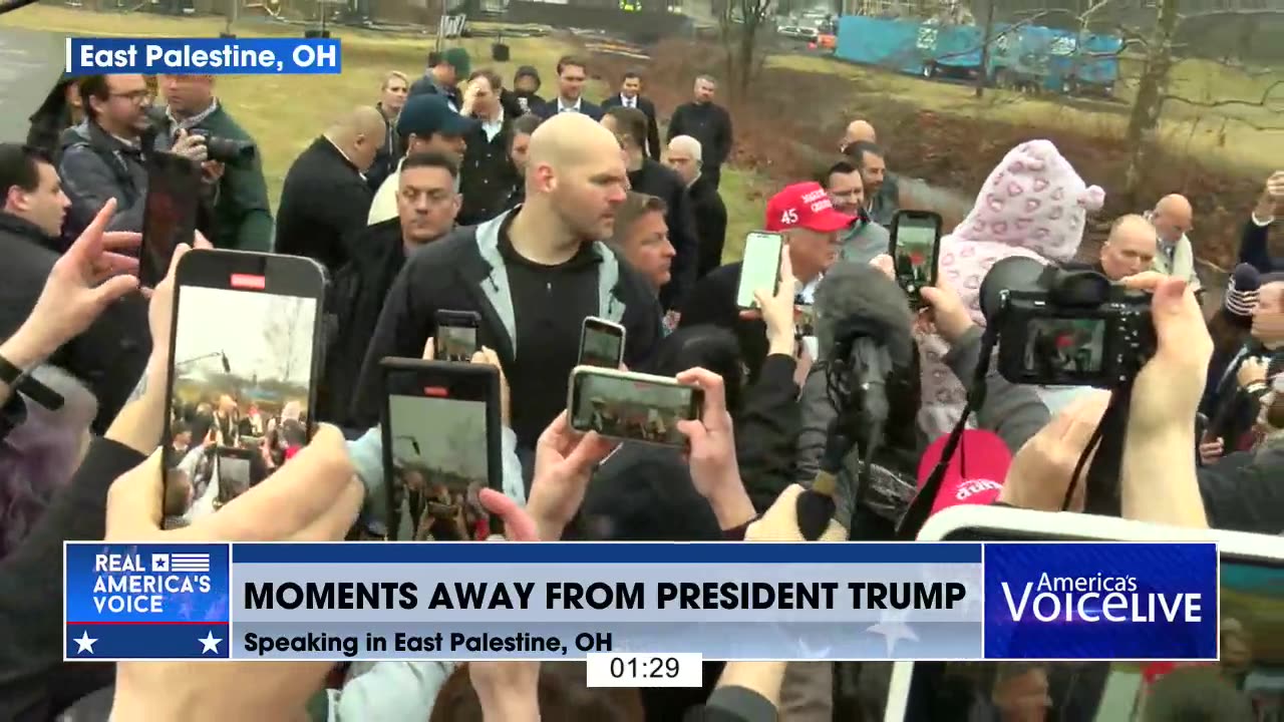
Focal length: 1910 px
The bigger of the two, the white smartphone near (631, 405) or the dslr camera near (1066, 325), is the dslr camera.
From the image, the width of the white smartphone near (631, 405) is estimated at 0.06 m.
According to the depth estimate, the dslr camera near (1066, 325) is 1.70 m from the camera.
